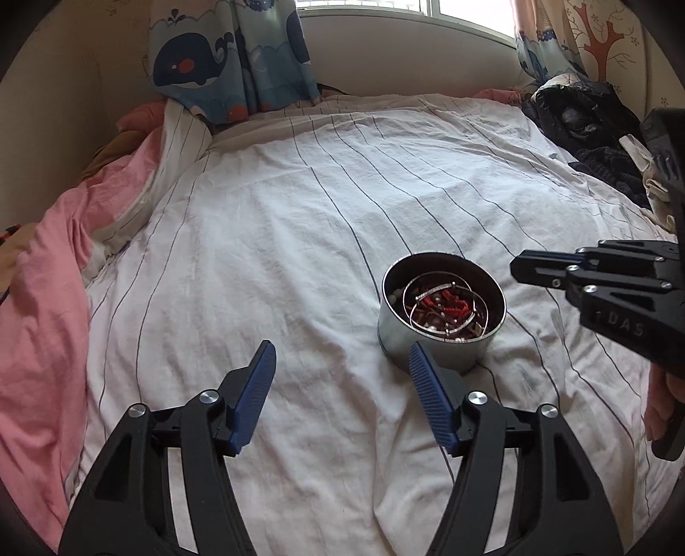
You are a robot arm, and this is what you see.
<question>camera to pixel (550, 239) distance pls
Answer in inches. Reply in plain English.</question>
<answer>Seen from the camera, pixel (550, 239) lies at a depth of 10.1 in.</answer>
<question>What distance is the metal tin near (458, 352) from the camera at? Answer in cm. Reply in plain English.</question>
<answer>Looking through the camera, the metal tin near (458, 352) is about 15.5 cm away.</answer>
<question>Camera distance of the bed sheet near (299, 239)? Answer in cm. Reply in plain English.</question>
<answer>In this image, the depth of the bed sheet near (299, 239) is roughly 28.4 cm.</answer>
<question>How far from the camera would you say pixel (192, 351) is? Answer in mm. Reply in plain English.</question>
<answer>The distance from the camera to pixel (192, 351) is 185 mm.</answer>
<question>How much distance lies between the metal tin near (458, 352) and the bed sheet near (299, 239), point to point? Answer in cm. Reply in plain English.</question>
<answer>Between the metal tin near (458, 352) and the bed sheet near (299, 239), the distance is 19.9 cm.</answer>
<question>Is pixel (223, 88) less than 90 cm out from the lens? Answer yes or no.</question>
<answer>Yes.</answer>
